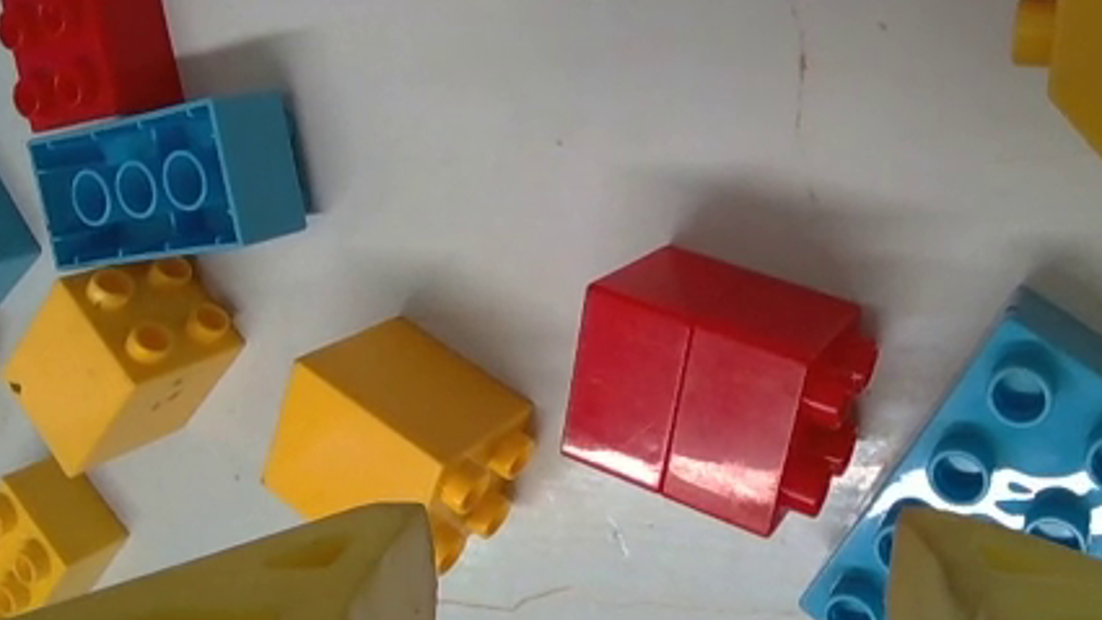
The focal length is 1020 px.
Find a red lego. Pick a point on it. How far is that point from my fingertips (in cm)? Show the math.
Where the fingertips would meet: pixel (663, 556), depth ≈ 9.4 cm
Red lego: pixel (719, 387), depth ≈ 15.7 cm
Forward = object depth - fingertip depth = 15.7 - 9.4 = 6.3 cm
Right of the fingertips ≈ 1.0 cm
Down from the fingertips ≈ -0.3 cm
Total distance = sqrt(forward^2 + right^2 + down^2) = sqrt(6.3^2 + 1.0^2 + (-0.3)^2) = 6.4 cm
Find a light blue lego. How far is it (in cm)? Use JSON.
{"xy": [1004, 465], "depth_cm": 15.2}
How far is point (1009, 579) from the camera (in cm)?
7.6
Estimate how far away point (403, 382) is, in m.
0.20
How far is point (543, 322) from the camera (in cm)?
20.8
